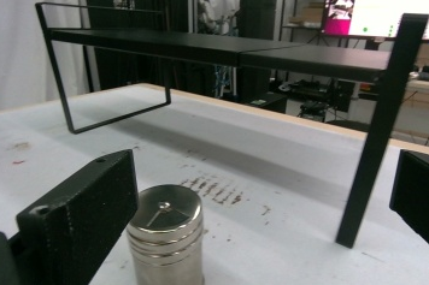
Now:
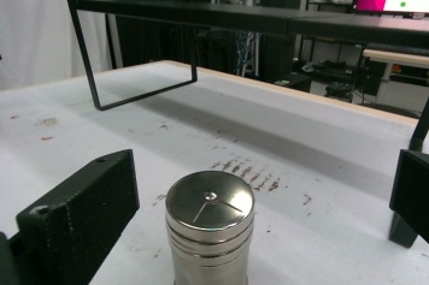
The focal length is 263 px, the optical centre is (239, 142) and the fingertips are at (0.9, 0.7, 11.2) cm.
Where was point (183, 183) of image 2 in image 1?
[141, 195]
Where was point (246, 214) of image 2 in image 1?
[193, 218]
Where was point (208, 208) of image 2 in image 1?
[161, 215]
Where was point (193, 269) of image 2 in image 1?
[150, 270]
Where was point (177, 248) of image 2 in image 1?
[136, 251]
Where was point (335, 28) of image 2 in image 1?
[276, 60]
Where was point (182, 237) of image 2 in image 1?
[139, 240]
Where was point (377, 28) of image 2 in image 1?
[308, 61]
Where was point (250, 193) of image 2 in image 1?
[198, 200]
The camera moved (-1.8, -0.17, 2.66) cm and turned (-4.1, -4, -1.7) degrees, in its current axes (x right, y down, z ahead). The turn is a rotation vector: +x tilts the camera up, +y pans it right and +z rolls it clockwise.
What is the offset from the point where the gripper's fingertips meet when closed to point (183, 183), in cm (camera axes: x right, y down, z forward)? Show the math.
Match in image 1: (141, 195)
Lens distortion: small
With the camera's turn undone = (141, 195) rotated by (4.1, 4, 1.7) degrees = (161, 172)
Parallax in x = 161 − 183 = -22 px
Pixels from centre = 161 − 239 = -78 px
Depth = (focal length × move right − pixels from centre × move ahead) / parallax = (263 × (-1.8) − (-78) × 2.66) / (-22) = (-473.4 − (-207.48)) / (-22) = -265.92 / (-22) = 12.1 cm
Right of the camera = (x − centre x) × depth / focal length = (183 − 239) × 12.1 / 263 = -2.6 cm
Down from the camera = (y − centre y) × depth / focal length = (183 − 142) × 12.1 / 263 = 1.9 cm
Offset = (right, down, depth) − fingertips = (-2.6, 1.9, 12.1) − (0.9, 0.7, 11.2) = (-3.5, 1.2, 0.9) cm
If I closed now, would that point be between the fingertips? maybe
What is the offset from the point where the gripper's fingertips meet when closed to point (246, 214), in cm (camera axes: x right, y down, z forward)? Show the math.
Match in image 1: (193, 218)
Lens distortion: small
With the camera's turn undone = (193, 218) rotated by (4.1, 4, 1.7) degrees = (210, 196)
Parallax in x = 210 − 246 = -36 px
Pixels from centre = 210 − 239 = -29 px
Depth = (focal length × move right − pixels from centre × move ahead) / parallax = (263 × (-1.8) − (-29) × 2.66) / (-36) = (-473.4 − (-77.14)) / (-36) = -396.26 / (-36) = 11.0 cm
Right of the camera = (x − centre x) × depth / focal length = (246 − 239) × 11.0 / 263 = 0.3 cm
Down from the camera = (y − centre y) × depth / focal length = (214 − 142) × 11.0 / 263 = 3.0 cm
Offset = (right, down, depth) − fingertips = (0.3, 3.0, 11.0) − (0.9, 0.7, 11.2) = (-0.6, 2.3, -0.2) cm
If I closed now, would that point be between the fingertips? no
